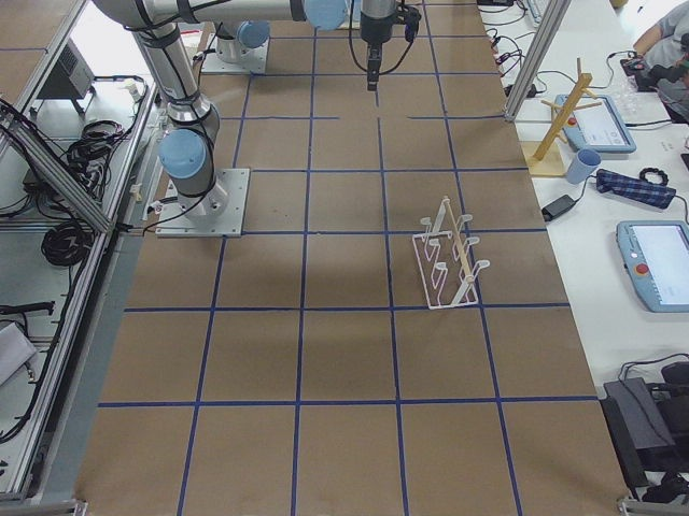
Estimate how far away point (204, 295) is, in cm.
108.6
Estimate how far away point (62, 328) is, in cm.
171.8
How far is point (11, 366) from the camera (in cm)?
159.5
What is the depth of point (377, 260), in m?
1.131
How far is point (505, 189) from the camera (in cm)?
125.3
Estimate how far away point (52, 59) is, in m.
1.594
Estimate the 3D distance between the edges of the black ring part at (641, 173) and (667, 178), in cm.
8.6
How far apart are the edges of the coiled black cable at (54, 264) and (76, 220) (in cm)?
22.5
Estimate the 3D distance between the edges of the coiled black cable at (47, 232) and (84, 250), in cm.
22.8
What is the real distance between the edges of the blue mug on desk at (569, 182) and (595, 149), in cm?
12.5
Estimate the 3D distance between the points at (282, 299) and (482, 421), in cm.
57.6
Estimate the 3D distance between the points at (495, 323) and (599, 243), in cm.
50.3
